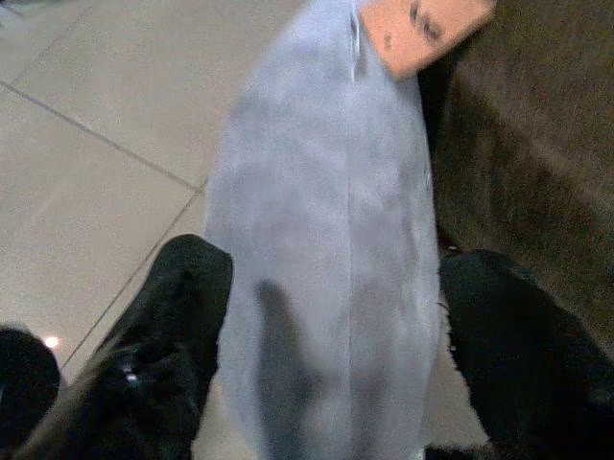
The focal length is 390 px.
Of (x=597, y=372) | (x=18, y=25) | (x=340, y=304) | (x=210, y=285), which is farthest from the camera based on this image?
(x=18, y=25)

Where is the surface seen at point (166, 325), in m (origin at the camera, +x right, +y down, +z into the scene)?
(-0.024, 0.017, 0.065)

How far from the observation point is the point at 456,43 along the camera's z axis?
6.13 inches

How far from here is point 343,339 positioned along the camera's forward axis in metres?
0.14

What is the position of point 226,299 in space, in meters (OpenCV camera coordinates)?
(-0.019, 0.017, 0.092)

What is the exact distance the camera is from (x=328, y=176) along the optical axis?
0.17 metres

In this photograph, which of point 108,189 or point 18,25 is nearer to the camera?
point 108,189

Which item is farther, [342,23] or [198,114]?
[198,114]

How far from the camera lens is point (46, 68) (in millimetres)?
812

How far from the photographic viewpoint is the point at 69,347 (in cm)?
54.3

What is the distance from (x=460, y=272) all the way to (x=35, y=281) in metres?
0.69

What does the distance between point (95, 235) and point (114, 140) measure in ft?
0.60

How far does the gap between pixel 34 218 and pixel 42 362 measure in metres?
0.46

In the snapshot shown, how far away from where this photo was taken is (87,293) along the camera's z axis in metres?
0.57

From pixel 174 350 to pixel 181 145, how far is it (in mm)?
645

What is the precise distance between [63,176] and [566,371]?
30.84 inches

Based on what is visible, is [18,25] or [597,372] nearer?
[597,372]

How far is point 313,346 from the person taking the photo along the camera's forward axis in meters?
0.14

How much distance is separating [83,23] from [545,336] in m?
1.07

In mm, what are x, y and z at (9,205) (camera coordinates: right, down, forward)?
(-523, -38, 672)

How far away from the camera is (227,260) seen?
97 millimetres

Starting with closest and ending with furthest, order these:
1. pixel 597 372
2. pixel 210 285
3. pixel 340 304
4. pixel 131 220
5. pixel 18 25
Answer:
pixel 597 372
pixel 210 285
pixel 340 304
pixel 131 220
pixel 18 25

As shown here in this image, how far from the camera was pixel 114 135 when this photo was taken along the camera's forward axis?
0.69 meters
